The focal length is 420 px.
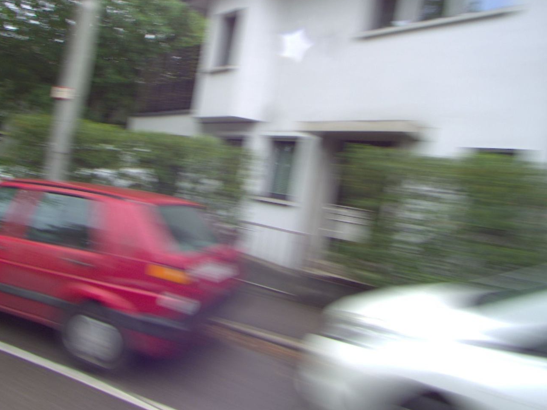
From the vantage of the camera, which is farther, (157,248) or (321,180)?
(321,180)

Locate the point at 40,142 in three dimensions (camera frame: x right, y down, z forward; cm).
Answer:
(-422, -108, 718)

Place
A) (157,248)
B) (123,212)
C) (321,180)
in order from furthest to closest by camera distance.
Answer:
(321,180), (123,212), (157,248)

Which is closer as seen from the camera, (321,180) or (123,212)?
(123,212)

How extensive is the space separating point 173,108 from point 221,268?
996cm

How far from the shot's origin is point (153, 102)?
13681 millimetres

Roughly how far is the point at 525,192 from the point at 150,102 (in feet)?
37.1

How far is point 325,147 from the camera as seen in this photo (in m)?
8.48

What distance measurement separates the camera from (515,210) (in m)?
5.15

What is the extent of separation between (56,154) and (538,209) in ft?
22.7

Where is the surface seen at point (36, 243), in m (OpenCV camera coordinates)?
(-2.06, 0.32, 3.43)

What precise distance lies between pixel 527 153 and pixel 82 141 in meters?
6.91

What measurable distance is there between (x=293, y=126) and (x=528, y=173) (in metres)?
4.78

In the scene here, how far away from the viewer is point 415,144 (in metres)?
7.35

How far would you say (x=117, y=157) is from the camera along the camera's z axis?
23.8 ft

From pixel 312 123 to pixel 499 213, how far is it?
4.57m

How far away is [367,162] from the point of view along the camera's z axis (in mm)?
5747

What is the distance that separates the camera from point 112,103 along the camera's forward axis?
14638mm

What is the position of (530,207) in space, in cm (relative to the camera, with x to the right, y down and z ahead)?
(287, 3, 515)

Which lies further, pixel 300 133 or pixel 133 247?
pixel 300 133

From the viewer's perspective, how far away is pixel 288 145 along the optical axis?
32.5 ft

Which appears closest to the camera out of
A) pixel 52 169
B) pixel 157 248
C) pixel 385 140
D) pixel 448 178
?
pixel 157 248

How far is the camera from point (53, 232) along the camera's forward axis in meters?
3.60
